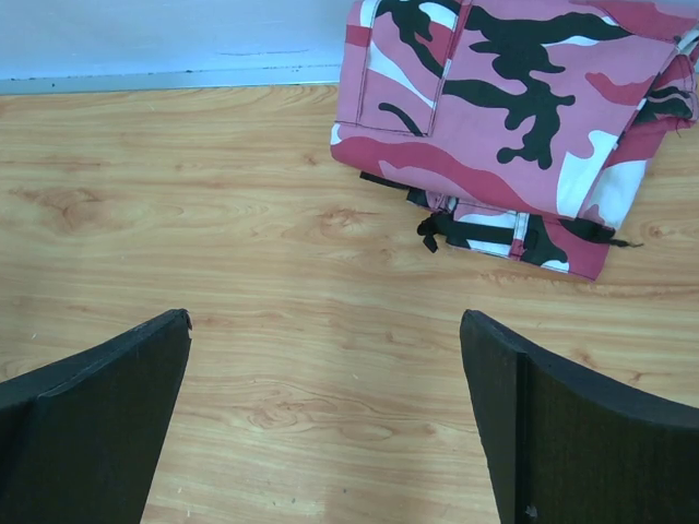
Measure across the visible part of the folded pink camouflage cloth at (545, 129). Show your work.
True size ≈ 26.4 cm
Edge pixels: (338, 107), (660, 142)
Apparent size = √((660 - 338)² + (142 - 107)²) = 324 px
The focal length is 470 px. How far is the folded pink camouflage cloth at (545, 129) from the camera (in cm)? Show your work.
Depth = focal length × true size / apparent size = 470 × 26.4 / 324 = 38.3 cm
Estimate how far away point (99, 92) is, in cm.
56.1
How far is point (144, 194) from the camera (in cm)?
50.9
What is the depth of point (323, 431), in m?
0.407
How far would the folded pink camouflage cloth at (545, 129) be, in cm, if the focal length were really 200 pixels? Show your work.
Depth = focal length × true size / apparent size = 200 × 26.4 / 324 = 16.3 cm
